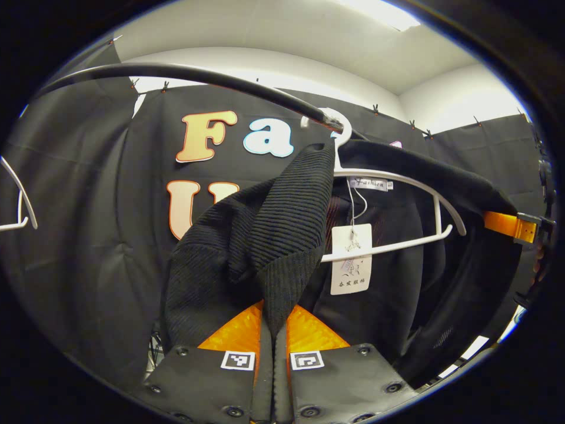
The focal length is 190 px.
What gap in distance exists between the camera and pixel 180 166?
79.8 cm

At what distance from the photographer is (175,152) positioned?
0.80 metres

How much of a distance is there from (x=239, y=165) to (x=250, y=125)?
276 millimetres

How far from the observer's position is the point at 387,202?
178 millimetres

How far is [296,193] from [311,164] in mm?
41

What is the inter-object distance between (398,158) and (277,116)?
0.94 metres

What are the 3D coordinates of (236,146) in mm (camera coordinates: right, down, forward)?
(-220, -362, 851)

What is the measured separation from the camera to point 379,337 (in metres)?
0.14

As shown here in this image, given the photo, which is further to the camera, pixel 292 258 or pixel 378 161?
pixel 378 161

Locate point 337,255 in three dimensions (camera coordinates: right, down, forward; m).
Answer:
(0.049, 0.044, 0.159)

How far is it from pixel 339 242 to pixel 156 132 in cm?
113.4

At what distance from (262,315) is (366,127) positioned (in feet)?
3.87

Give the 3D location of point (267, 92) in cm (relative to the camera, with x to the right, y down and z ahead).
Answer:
(-1.3, -13.8, 15.6)

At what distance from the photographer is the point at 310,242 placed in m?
0.11

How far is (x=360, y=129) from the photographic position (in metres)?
0.93

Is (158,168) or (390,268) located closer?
(390,268)

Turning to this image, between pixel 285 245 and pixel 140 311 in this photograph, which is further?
pixel 140 311

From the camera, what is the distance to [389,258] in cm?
16.5

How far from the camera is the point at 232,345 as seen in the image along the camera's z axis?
0.07 metres

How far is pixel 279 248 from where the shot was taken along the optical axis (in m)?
0.11

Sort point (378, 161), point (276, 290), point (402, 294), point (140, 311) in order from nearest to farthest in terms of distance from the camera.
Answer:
point (276, 290) → point (402, 294) → point (378, 161) → point (140, 311)

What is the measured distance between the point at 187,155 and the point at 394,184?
900mm

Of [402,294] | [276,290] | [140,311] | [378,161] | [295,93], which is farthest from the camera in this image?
[295,93]
